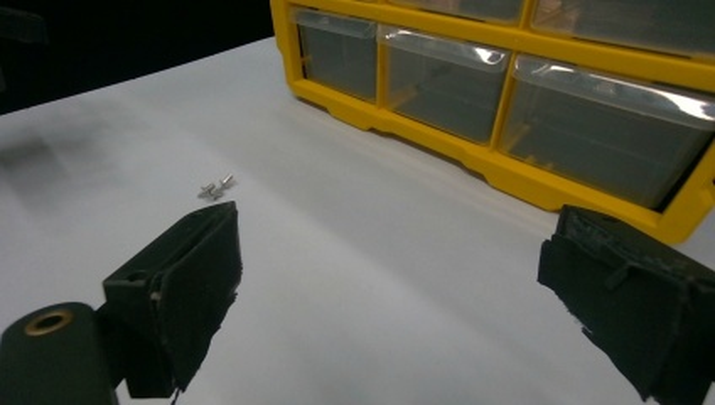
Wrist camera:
Does the spot at pixel <90, 152> or the spot at pixel <252, 358> sit farther from the camera?

Between the spot at pixel <90, 152> and the spot at pixel <252, 358>, the object deeper in the scene is the spot at pixel <90, 152>.

Does the spot at pixel <306, 248> or the spot at pixel <110, 159> sit farther from the camera?

Between the spot at pixel <306, 248> and the spot at pixel <110, 159>, the object deeper in the scene is the spot at pixel <110, 159>.

Distance of the spot at pixel <483, 51> from the lens, in centimetres?

From the viewpoint of this photo, the spot at pixel <483, 51> is 26.3 cm away.

Compute the depth of the spot at pixel <515, 43> in camera coordinates. In centimetres, please.

The spot at pixel <515, 43> appears at a camera distance of 24.6 cm.

Report the point-to-point distance between the spot at pixel <90, 152> and the spot at pixel <483, 51>. In centimetres, please.

The distance from the spot at pixel <90, 152> to the spot at pixel <483, 51> is 38.0 cm.

Depth reading at the spot at pixel <609, 132>, in centimetres?

The image puts the spot at pixel <609, 132> at a depth of 23.8 cm.

What's the straight distance from the spot at pixel <515, 43> over to the spot at pixel <609, 132>, in centimetres?

Between the spot at pixel <515, 43> and the spot at pixel <609, 132>, the distance is 8.5 cm.

how far away is the spot at pixel <252, 358> from the spot at pixel <110, 159>
In centimetres, please.

As the crow flies, the spot at pixel <110, 159> to the spot at pixel <252, 358> is 27.3 cm.

